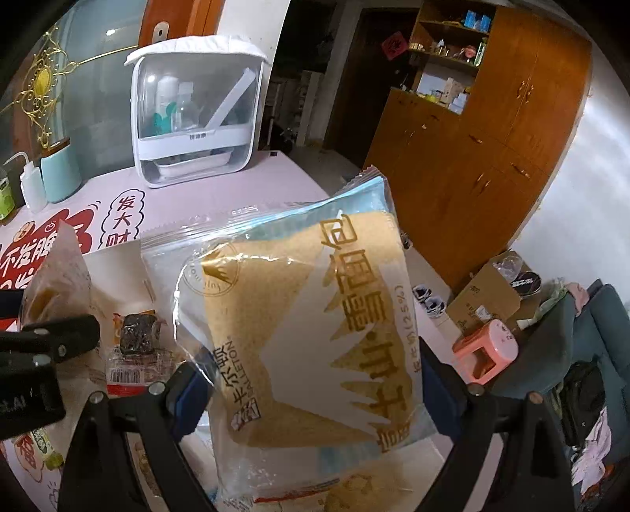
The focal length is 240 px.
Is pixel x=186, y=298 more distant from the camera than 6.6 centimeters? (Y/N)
Y

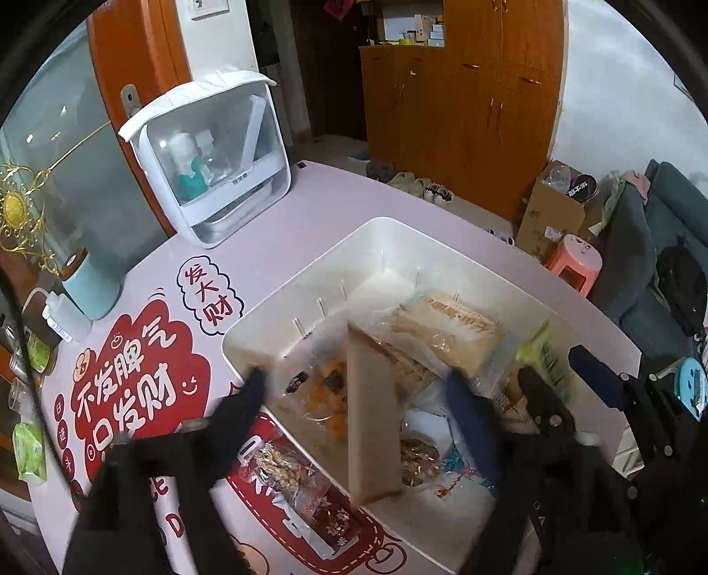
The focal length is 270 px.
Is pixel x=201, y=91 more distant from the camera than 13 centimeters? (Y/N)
Y

